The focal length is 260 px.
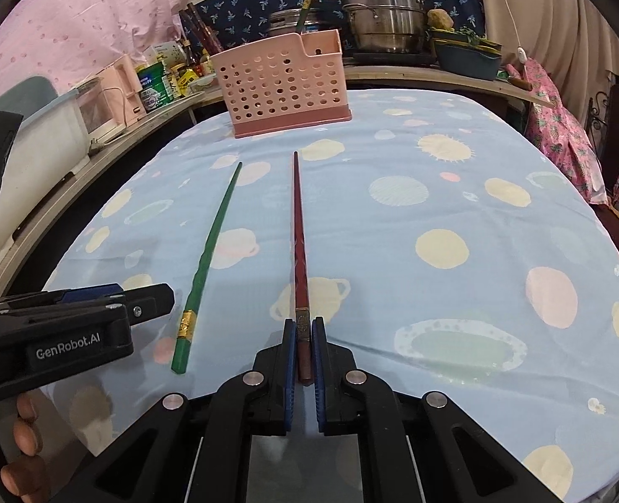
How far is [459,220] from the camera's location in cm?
16.3

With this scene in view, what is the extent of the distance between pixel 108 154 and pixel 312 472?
55.4 cm

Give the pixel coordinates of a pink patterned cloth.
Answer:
[555,107]

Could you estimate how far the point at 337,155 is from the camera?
258mm

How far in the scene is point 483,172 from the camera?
7.90 inches

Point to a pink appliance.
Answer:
[110,94]

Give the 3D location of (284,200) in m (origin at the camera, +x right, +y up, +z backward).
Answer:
(-0.021, 0.042, -0.215)

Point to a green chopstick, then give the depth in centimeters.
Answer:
(211,250), 18.6 centimeters

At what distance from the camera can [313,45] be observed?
0.306 m

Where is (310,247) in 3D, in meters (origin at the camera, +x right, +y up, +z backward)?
(0.001, 0.003, -0.171)

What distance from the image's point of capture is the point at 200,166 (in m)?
0.318

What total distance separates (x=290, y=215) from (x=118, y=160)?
1.747 ft

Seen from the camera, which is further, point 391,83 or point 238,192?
point 391,83

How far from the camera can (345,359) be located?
0.089m

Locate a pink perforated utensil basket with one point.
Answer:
(282,91)

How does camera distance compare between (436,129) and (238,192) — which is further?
(436,129)

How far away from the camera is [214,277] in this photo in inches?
6.56

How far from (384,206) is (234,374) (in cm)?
15.2

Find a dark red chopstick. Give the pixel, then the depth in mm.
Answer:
(298, 233), 177 mm

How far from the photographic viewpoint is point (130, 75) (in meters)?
0.506

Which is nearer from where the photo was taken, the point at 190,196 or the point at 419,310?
the point at 419,310

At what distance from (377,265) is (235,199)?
14.8 cm
